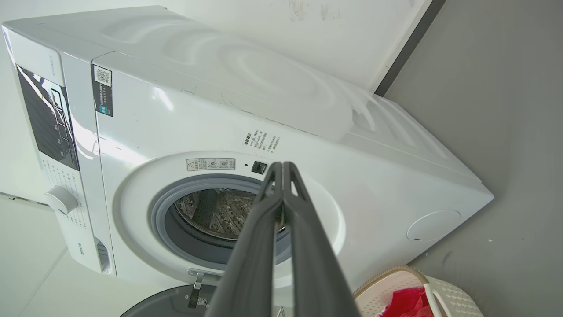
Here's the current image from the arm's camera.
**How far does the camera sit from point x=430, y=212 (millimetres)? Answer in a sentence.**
Looking through the camera, point x=430, y=212 is about 436 mm away.

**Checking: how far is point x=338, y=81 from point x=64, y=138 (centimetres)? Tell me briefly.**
Straight-line distance, point x=338, y=81 to point x=64, y=138: 72.7 cm.

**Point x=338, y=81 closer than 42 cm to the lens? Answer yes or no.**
No.

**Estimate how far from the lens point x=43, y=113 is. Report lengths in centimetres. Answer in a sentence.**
From the viewpoint of this photo, point x=43, y=113 is 30.0 cm away.

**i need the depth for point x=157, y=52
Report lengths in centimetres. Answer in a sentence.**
Point x=157, y=52 appears at a camera distance of 34.0 cm.

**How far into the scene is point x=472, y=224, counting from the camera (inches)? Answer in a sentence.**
Point x=472, y=224 is at a depth of 18.4 in.

